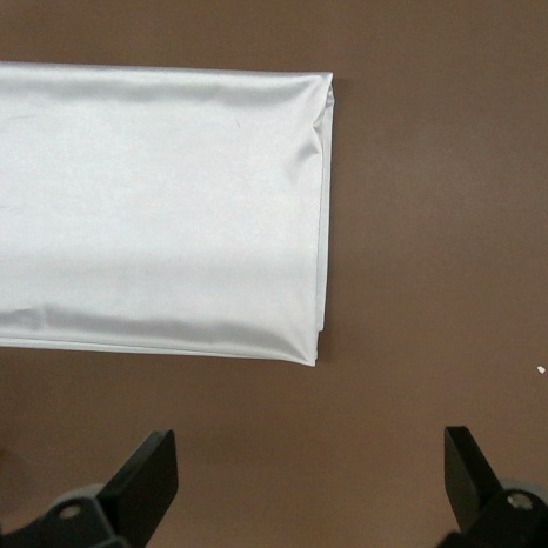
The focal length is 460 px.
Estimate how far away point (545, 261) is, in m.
0.553
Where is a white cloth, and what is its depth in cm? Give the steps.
Position in the image: (146, 204)
Edge pixels: (138, 351), (148, 69)
Apparent size = sqrt((148 - 138)^2 + (351 - 69)^2) = 282 px
Real size: about 34.4 cm
Distance = focal length * real size / apparent size = 460 * 34.4 / 282 = 56.1 cm
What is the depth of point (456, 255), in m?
0.557
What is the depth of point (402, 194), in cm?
55.1
